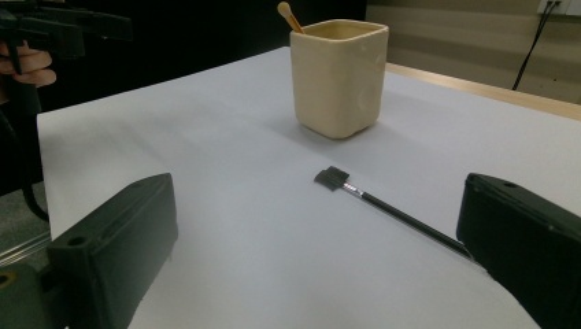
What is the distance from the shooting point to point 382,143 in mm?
325

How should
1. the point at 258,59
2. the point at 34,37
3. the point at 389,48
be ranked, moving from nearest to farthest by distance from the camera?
the point at 34,37
the point at 258,59
the point at 389,48

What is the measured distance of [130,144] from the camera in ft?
1.194

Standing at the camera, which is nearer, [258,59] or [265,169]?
[265,169]

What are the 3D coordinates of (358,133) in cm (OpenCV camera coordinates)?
(8.0, -3.6, 34.5)

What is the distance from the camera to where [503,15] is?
1.176m

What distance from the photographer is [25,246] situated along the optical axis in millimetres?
1212

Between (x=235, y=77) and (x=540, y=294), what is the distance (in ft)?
1.727

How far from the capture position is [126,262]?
5.9 cm

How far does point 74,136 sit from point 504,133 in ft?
1.726

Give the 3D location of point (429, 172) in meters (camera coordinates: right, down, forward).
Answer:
(0.132, 0.007, 0.278)

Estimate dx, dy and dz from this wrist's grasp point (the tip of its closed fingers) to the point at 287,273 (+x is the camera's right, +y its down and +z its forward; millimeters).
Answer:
(-11, 66, 90)

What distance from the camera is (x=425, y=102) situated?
398mm

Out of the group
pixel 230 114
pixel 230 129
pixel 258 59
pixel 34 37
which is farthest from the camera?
pixel 258 59

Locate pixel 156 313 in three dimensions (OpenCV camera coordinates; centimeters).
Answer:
(-8.4, 9.4, 18.6)

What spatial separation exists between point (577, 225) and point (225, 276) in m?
0.188

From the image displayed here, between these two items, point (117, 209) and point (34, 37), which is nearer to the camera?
point (117, 209)

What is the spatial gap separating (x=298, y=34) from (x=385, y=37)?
0.289 ft

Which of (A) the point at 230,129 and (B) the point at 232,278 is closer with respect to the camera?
(B) the point at 232,278

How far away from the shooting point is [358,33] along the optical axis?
1.091 ft

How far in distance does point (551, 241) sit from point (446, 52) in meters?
1.584

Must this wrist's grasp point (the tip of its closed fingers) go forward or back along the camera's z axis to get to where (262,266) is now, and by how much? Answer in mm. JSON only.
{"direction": "forward", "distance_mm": 97}

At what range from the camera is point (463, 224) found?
0.089 meters

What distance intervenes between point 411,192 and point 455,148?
9.1cm

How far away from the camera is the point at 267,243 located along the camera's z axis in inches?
8.86

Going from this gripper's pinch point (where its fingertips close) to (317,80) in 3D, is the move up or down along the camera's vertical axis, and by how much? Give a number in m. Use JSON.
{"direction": "up", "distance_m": 0.094}

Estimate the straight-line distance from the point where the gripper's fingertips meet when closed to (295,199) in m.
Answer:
0.152
